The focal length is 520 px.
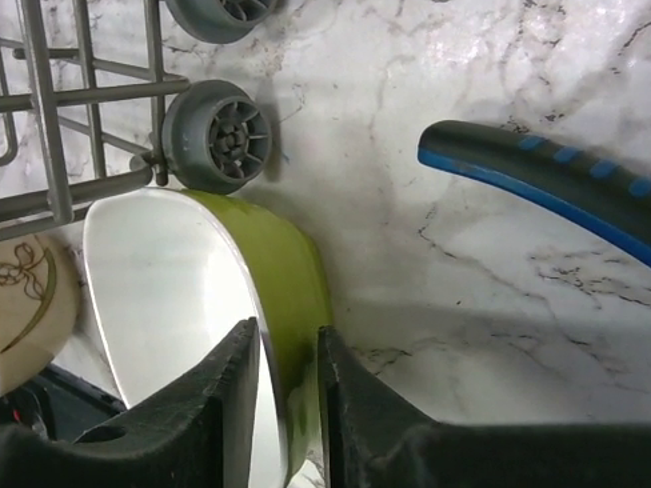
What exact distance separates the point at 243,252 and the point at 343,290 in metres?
0.05

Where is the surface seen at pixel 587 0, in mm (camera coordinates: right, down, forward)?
(53, -50, 110)

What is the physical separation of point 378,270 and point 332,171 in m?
0.03

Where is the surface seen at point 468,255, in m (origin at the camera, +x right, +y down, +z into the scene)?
(0.038, 0.003, 0.142)

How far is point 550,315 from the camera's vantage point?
0.13m

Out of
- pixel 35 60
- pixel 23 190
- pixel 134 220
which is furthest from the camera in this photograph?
pixel 23 190

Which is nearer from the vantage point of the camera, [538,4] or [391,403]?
[391,403]

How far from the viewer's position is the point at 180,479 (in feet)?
0.21

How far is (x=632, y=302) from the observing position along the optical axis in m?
0.12

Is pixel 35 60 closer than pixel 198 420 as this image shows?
No

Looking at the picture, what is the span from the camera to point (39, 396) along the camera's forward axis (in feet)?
1.47

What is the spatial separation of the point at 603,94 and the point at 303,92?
0.09 meters

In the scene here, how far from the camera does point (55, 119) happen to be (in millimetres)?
117

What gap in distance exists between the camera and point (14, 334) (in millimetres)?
277

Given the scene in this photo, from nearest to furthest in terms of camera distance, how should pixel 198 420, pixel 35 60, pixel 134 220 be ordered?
1. pixel 198 420
2. pixel 35 60
3. pixel 134 220

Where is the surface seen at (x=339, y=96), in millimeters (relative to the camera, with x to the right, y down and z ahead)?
(4, -43, 157)

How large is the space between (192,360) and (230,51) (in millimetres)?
122

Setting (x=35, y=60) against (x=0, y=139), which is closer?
(x=35, y=60)

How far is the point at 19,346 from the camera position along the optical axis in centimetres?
28.1

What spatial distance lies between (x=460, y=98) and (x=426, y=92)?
10mm

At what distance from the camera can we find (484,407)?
150mm

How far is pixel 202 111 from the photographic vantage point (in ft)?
0.51

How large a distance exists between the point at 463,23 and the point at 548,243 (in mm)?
56
